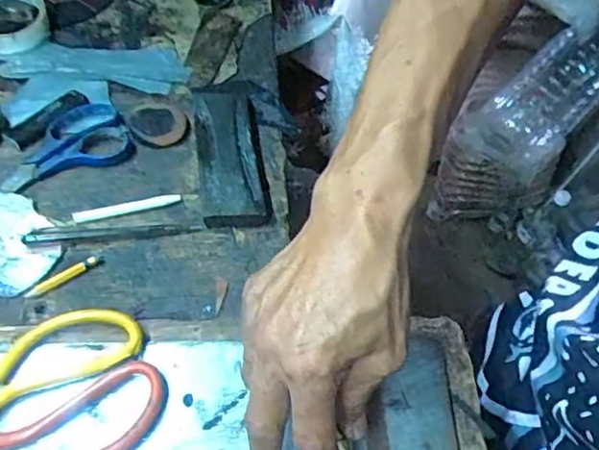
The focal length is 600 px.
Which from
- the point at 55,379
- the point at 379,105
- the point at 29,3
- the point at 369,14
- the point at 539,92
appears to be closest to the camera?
the point at 379,105

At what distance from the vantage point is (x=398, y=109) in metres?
0.311

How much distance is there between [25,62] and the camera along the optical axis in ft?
2.051

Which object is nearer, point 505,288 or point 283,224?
point 283,224

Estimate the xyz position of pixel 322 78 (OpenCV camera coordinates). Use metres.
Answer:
(0.038, -0.248, 1.019)

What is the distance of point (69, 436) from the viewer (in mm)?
357

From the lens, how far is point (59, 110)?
550 mm

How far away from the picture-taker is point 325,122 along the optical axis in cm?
90.1

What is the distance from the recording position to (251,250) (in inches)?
19.02

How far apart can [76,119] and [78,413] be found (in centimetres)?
28.6

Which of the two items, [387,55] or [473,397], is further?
[473,397]

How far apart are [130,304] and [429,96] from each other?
0.264 metres

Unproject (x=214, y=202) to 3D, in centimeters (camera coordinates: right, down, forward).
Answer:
(-6.9, -1.8, 48.8)

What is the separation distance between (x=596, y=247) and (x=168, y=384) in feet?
1.003

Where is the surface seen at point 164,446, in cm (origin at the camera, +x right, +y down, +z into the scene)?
(-8.0, 13.1, 35.6)

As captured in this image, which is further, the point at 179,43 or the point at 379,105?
the point at 179,43

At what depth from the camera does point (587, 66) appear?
150.4cm

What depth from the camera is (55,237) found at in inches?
18.34

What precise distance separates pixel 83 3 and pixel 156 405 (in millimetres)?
524

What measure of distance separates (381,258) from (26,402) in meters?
0.237

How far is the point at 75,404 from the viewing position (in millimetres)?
366

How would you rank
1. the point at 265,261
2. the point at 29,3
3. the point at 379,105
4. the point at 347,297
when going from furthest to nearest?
the point at 29,3
the point at 265,261
the point at 379,105
the point at 347,297

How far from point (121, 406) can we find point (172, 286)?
0.359 feet
